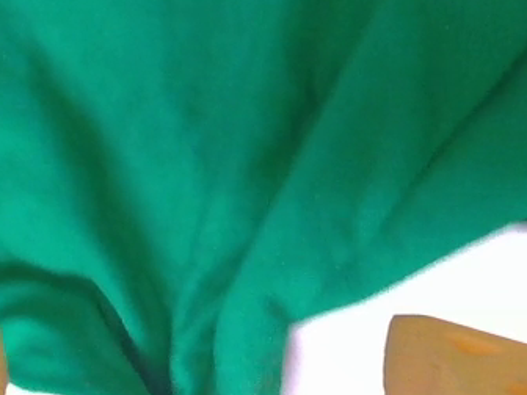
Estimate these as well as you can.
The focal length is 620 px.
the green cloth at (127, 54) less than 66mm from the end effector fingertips No.
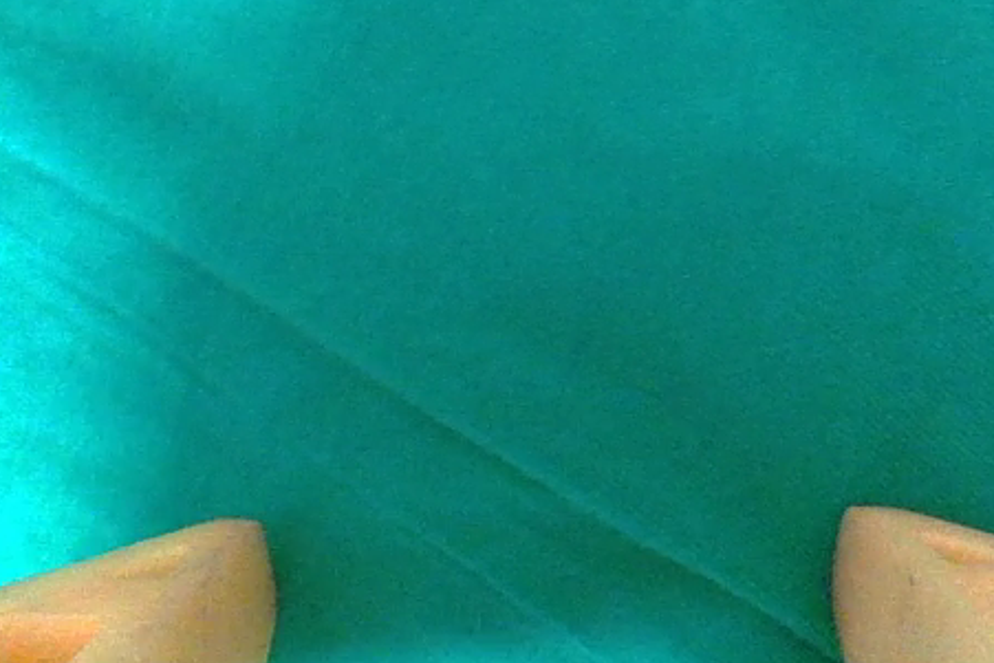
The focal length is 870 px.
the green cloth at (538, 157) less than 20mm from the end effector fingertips No.
